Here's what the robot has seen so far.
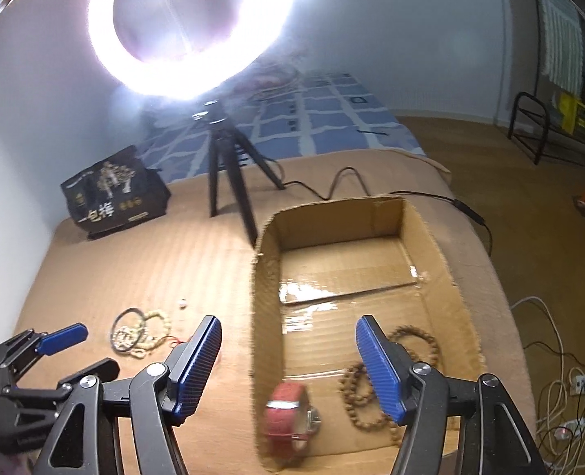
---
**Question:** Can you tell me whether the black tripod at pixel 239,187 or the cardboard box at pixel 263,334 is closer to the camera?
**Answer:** cardboard box

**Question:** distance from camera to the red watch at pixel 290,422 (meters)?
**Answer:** 0.133

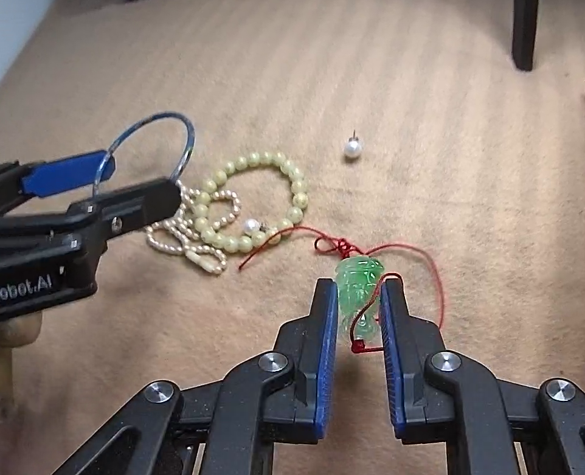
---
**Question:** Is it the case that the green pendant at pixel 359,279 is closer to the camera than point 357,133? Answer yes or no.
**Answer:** yes

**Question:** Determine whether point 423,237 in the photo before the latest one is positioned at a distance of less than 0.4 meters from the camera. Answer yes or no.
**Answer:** yes

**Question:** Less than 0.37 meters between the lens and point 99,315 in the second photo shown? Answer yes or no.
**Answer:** yes

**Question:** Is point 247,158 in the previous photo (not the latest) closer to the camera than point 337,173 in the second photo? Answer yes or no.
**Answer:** no

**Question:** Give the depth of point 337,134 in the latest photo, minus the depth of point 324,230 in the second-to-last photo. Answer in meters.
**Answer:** -0.108

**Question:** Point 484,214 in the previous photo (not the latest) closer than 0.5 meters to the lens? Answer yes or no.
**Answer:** no

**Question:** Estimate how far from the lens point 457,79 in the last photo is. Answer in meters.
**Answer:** 0.182

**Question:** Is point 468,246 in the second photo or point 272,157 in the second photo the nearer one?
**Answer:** point 468,246 in the second photo

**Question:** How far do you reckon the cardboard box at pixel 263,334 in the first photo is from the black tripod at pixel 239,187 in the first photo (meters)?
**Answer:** 0.190

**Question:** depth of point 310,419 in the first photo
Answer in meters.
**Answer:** 0.166

